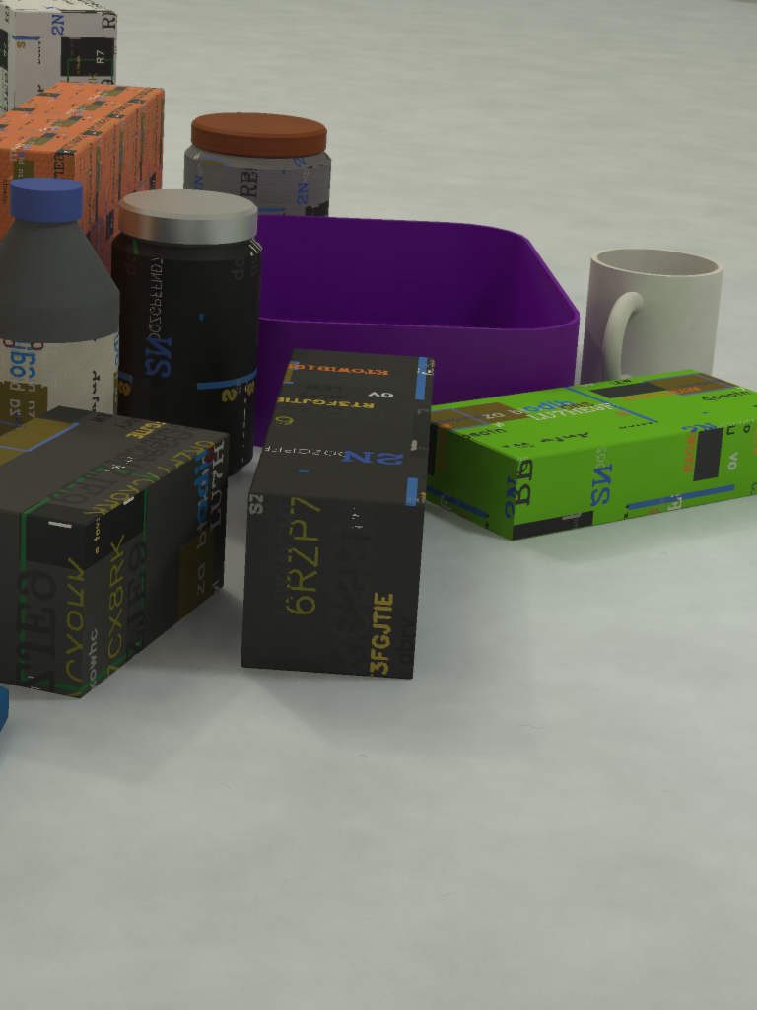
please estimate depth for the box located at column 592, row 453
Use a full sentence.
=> Relative to the camera, the box located at column 592, row 453 sits at a depth of 39.6 in.
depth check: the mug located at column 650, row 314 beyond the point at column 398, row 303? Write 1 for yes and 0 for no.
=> 0
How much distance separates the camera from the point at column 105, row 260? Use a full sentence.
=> The point at column 105, row 260 sits 42.4 in from the camera.
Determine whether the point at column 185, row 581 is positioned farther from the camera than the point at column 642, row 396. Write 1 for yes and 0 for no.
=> 0
